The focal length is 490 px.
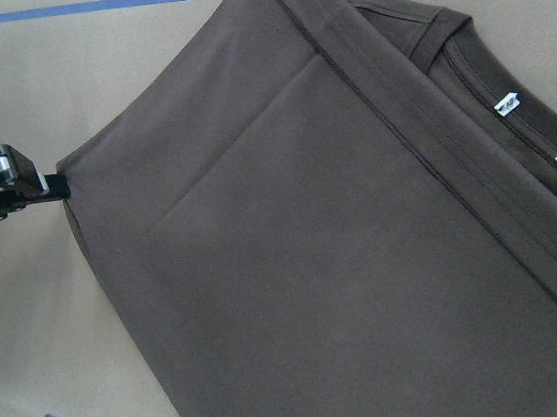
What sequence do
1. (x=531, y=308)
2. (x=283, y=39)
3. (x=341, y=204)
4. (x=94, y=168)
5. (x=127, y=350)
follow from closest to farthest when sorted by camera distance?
(x=531, y=308) → (x=341, y=204) → (x=283, y=39) → (x=127, y=350) → (x=94, y=168)

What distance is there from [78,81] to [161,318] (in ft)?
0.805

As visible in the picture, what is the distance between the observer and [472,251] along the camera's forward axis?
12.65 inches

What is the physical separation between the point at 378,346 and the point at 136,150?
10.32 inches

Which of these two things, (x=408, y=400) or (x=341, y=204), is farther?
(x=341, y=204)

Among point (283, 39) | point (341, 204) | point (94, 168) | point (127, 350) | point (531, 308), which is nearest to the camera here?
point (531, 308)

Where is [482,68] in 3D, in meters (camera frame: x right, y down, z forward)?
(0.133, -0.091, 0.328)

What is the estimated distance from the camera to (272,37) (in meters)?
0.393

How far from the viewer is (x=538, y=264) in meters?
0.303

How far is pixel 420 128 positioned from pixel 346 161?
5.5 cm

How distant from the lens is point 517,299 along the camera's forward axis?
30.8 cm

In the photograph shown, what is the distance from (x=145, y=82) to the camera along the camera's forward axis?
0.441 meters

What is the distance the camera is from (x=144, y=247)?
0.415 m

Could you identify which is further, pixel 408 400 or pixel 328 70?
pixel 328 70

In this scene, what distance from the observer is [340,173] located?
35.9 cm

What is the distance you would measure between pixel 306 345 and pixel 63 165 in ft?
0.949

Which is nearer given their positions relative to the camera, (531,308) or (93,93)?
(531,308)

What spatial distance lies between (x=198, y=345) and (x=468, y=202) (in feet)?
0.745

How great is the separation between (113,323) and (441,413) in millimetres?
271

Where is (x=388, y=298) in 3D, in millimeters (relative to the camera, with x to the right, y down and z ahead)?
(74, 61, 336)

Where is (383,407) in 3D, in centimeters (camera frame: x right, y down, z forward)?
(6.9, 13.1, 32.7)

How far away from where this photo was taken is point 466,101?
33.0 cm

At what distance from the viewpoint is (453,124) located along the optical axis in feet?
1.084
